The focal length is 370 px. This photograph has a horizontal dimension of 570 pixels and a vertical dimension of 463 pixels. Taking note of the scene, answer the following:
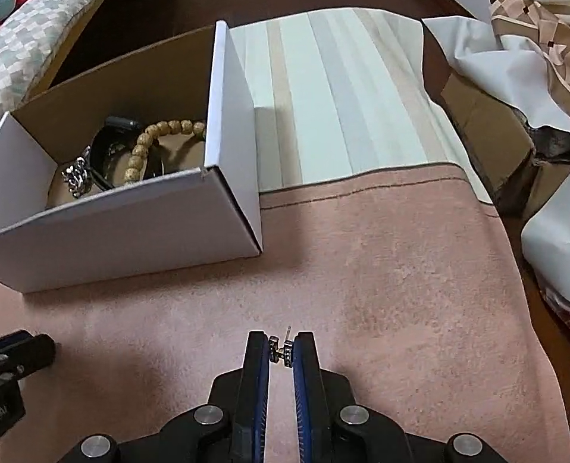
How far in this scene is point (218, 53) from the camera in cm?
16.7

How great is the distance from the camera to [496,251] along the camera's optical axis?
0.167m

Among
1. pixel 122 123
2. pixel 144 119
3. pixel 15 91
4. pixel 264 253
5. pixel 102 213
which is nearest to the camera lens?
pixel 102 213

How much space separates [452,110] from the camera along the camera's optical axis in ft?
2.226

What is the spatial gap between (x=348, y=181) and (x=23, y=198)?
22.8 cm

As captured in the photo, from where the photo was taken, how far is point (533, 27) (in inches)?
20.95

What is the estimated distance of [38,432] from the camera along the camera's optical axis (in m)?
0.156

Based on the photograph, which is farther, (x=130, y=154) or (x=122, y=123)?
(x=130, y=154)

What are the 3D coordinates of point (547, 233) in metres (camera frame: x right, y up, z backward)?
(0.421, 0.002, -0.480)

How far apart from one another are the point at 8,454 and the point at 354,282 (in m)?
0.240

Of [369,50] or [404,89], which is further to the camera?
[369,50]

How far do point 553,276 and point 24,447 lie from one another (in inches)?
26.07

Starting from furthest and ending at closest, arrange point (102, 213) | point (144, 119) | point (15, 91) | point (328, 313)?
point (15, 91), point (144, 119), point (328, 313), point (102, 213)

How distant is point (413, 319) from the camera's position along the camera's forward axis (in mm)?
156

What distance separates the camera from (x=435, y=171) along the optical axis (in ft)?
0.633

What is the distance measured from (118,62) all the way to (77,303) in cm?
15.4

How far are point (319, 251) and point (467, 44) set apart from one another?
675mm

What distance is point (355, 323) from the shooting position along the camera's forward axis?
161 mm

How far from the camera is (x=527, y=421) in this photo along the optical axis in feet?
0.397

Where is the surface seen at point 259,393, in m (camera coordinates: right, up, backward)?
(-0.006, -0.040, -0.083)

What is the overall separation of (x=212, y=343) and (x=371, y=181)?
4.70 inches

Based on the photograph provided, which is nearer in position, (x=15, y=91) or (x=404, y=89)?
(x=404, y=89)

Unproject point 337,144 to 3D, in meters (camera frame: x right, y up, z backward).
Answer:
(0.032, 0.053, -0.216)
